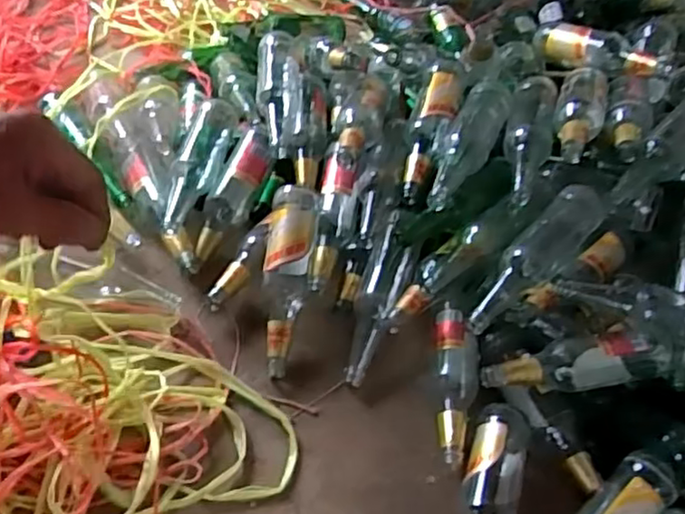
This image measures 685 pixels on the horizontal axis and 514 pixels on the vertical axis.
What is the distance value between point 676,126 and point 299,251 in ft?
2.006

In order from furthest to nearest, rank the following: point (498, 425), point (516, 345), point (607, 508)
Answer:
point (516, 345) → point (498, 425) → point (607, 508)

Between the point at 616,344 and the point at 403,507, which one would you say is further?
the point at 616,344

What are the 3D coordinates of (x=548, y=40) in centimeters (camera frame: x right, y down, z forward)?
(36.4, -38.3, 118.9)

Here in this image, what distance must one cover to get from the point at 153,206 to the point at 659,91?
2.950 ft

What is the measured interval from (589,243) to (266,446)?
0.540 metres

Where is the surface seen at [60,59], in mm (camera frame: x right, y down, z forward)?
(-547, -382, 1279)

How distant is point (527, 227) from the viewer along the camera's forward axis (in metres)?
0.925

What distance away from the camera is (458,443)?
84.6cm

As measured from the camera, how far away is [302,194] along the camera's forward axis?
96.6 centimetres

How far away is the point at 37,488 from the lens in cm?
71.6

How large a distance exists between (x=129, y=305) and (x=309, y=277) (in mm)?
250

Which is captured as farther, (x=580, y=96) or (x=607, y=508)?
(x=580, y=96)

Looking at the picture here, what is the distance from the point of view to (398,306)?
909mm

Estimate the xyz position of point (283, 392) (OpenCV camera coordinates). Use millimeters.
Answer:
(-79, 180, 880)

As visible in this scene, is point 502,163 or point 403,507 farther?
point 502,163

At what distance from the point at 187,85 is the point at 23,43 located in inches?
13.53

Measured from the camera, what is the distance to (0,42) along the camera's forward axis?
122.5 cm

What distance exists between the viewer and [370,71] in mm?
1210

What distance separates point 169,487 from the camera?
0.744 m

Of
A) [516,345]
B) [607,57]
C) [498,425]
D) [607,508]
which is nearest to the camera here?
[607,508]

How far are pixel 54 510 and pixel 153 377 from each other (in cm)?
19.0

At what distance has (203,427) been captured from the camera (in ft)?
2.652
